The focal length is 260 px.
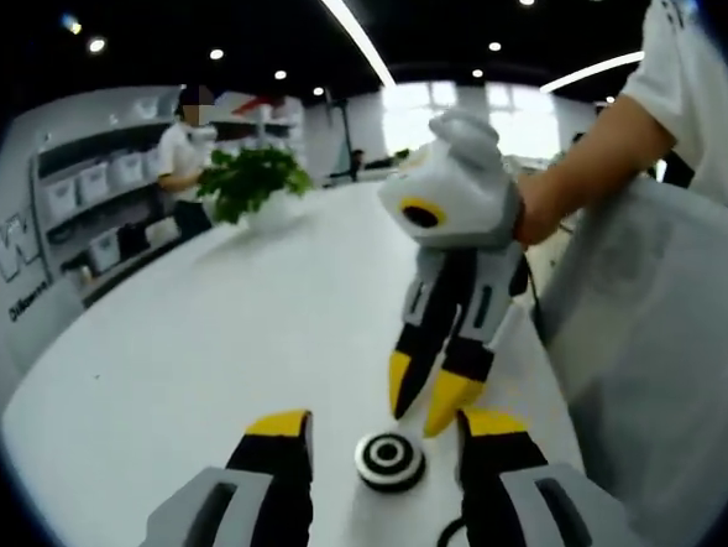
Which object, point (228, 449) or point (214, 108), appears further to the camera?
point (214, 108)

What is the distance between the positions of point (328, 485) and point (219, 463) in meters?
0.09

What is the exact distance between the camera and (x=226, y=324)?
328 millimetres

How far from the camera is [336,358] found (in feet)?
0.81

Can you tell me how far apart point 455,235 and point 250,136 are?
12.515 feet

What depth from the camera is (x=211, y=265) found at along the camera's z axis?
1.952 ft

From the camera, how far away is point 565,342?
202 millimetres

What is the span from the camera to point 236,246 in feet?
2.35

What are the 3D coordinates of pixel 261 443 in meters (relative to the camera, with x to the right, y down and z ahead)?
(-0.037, 0.058, 0.073)

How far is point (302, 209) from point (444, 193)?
3.399 ft

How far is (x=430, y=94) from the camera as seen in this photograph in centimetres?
399.8

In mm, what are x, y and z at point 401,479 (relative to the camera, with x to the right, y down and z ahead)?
(19, 116, 114)

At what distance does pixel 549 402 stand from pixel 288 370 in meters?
0.24

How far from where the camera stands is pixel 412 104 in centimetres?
418.4

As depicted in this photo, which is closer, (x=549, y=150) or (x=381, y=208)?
(x=381, y=208)

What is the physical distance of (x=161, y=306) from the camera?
0.42m

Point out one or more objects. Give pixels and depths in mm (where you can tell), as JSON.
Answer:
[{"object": "person", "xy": [184, 134]}, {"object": "metal wheel", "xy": [391, 458], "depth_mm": 127}]

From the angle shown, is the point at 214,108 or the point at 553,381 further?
the point at 214,108
